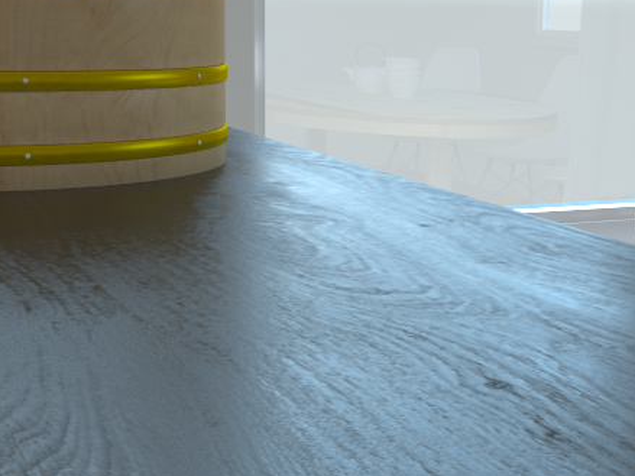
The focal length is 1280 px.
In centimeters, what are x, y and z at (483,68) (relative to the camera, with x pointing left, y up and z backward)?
(-36, 37, -275)

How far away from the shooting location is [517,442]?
38 cm

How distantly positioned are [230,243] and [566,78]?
2242mm

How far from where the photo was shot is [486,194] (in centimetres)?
280

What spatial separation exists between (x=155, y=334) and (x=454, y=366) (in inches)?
4.8

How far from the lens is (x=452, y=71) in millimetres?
2724

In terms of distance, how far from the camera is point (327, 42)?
103 inches

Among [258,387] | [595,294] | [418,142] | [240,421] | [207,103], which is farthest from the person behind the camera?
[418,142]

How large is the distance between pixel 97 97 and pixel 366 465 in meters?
0.59

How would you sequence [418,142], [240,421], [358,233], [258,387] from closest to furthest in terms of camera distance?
[240,421], [258,387], [358,233], [418,142]

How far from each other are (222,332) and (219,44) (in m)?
0.55

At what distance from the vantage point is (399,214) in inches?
31.6

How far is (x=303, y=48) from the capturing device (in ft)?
8.51

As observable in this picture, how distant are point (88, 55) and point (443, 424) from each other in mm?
570

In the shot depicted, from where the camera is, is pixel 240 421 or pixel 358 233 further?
pixel 358 233

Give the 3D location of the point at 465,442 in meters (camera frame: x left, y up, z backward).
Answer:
(-0.04, -0.06, -0.38)

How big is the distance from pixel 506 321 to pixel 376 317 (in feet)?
0.18

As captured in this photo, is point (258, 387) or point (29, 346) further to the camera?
point (29, 346)

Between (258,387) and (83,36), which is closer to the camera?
(258,387)

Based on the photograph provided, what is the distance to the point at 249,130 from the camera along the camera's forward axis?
8.36 feet

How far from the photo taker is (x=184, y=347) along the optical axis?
0.49 meters

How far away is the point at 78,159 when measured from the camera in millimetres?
906

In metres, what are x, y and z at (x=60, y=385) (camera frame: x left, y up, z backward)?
(0.08, -0.05, -0.44)
